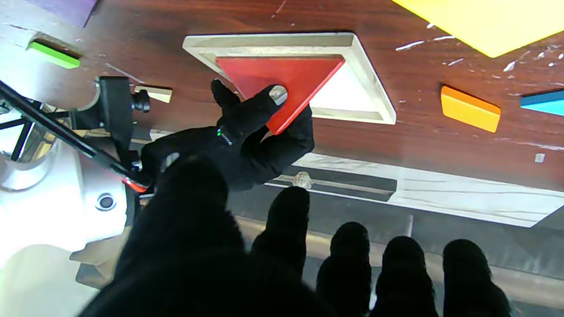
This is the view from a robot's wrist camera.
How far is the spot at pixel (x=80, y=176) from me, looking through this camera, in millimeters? It's about 222 mm away.
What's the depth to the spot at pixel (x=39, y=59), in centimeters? 45.9 cm, roughly.
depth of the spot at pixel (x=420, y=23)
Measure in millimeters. Roughly 197 mm from the viewpoint.
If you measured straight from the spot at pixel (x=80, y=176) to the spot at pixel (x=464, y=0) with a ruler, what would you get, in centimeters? Approximately 24.3 cm.
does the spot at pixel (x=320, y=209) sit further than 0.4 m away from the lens Yes.
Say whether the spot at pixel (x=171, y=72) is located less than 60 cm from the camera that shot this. Yes.
